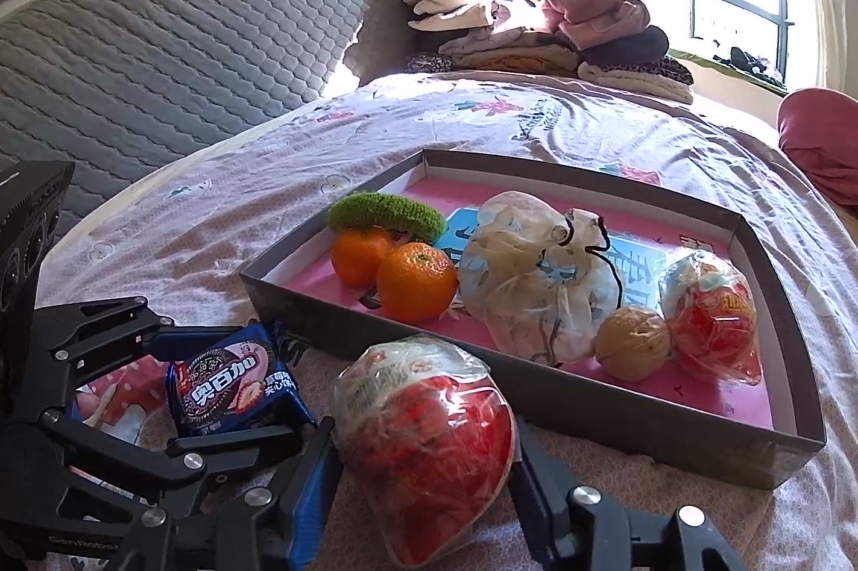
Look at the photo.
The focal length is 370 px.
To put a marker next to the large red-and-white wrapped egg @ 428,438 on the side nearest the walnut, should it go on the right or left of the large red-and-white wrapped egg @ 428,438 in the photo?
right

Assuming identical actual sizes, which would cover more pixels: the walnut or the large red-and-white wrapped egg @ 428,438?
the large red-and-white wrapped egg

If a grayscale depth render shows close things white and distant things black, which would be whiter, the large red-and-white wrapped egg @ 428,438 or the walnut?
the large red-and-white wrapped egg

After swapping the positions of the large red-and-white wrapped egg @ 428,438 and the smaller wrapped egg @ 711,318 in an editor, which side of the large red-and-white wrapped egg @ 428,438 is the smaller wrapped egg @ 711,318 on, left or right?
left

